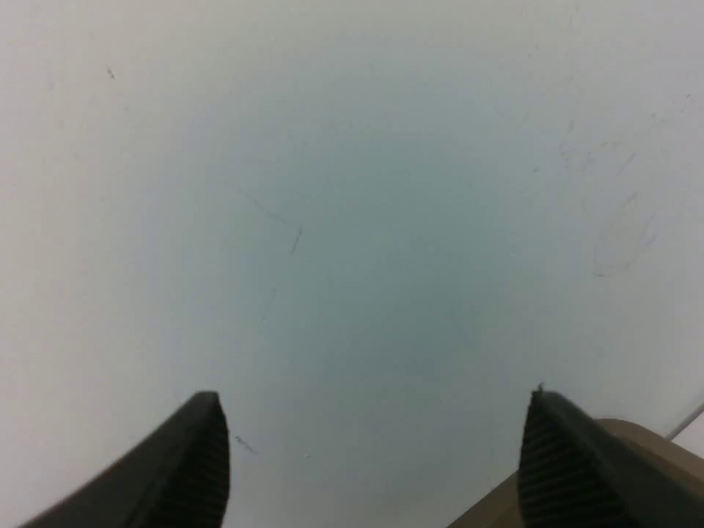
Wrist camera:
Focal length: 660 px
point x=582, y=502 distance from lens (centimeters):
9.1
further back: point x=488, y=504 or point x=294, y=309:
point x=488, y=504
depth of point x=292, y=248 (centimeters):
24.1
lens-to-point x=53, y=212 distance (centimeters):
19.0
